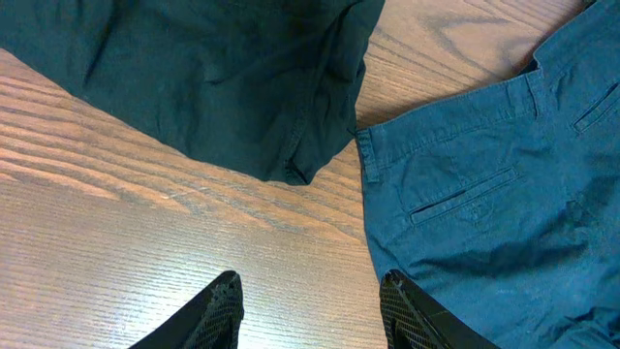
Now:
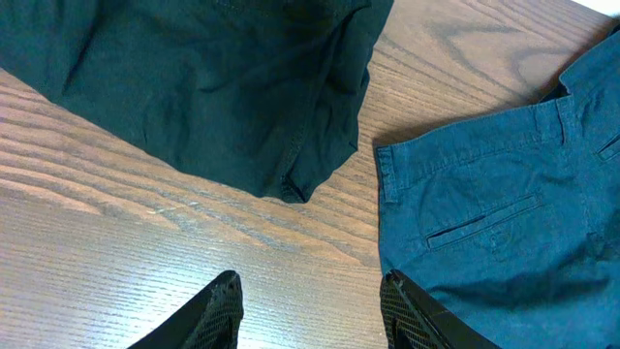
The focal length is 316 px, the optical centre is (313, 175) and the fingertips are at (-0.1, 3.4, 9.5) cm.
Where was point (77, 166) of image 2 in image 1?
[96, 155]
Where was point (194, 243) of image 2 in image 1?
[204, 226]
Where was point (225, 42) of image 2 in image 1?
[229, 37]
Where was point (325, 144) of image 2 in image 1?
[324, 130]
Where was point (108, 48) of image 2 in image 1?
[124, 45]
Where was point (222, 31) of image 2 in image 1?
[227, 27]
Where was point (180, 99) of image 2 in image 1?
[190, 91]
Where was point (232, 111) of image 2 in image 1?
[237, 102]
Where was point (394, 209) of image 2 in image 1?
[377, 188]
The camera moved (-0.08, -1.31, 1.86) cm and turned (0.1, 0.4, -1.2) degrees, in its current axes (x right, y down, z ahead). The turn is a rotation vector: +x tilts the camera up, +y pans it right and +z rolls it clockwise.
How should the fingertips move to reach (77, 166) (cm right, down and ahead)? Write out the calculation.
Match in image 1: (96, 155)
Lens distortion: small
Without the rotation = (96, 155) rotated by (-0.1, -0.4, 1.2) degrees = (93, 151)
Disparity in x = 93 − 77 = 16 px
Pixels from centre = 93 − 313 = -220 px
Depth = (focal length × move right − pixels from centre × move ahead) / disparity = (316 × (-0.08) − (-220) × 1.86) / 16 = (-25.28 − (-409.2)) / 16 = 383.92 / 16 = 24.0 cm
Right of the camera ≈ -18.1 cm
Down from the camera ≈ -0.7 cm
From the fingertips = (right, down, depth) − fingertips = (-18.1, -0.7, 24.0) − (-0.1, 3.4, 9.5) = (-18.0, -4.1, 14.5) cm
Between the fingers? no
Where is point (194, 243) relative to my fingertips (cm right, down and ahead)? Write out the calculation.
Match in image 1: (204, 226)
Lens distortion: small
Without the rotation = (204, 226) rotated by (-0.1, -0.4, 1.2) degrees = (200, 224)
Disparity in y = 224 − 243 = -19 px
Pixels from centre = 224 − 175 = 49 px
Depth = (focal length × move down − pixels from centre × move ahead) / disparity = (316 × (-1.31) − 49 × 1.86) / (-19) = (-413.96 − 91.14) / (-19) = -505.1 / (-19) = 26.6 cm
Right of the camera = (x − centre x) × depth / focal length = (194 − 313) × 26.6 / 316 = -10.0 cm
Down from the camera = (y − centre y) × depth / focal length = (243 − 175) × 26.6 / 316 = 5.7 cm
From the fingertips = (right, down, depth) − fingertips = (-10.0, 5.7, 26.6) − (-0.1, 3.4, 9.5) = (-9.9, 2.3, 17.1) cm
Between the fingers? no
